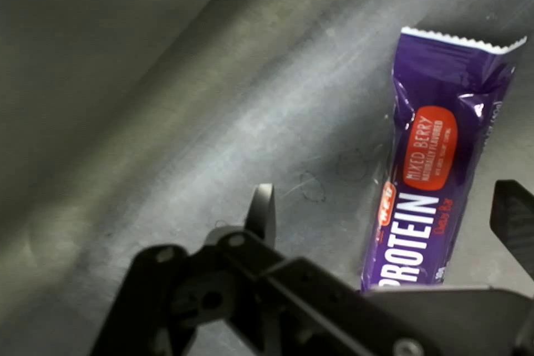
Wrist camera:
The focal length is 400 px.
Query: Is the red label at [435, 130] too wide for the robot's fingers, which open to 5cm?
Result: No
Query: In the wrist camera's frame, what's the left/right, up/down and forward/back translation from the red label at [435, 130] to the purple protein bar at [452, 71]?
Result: Right by 0.4cm, then up by 2.2cm, then back by 0.9cm
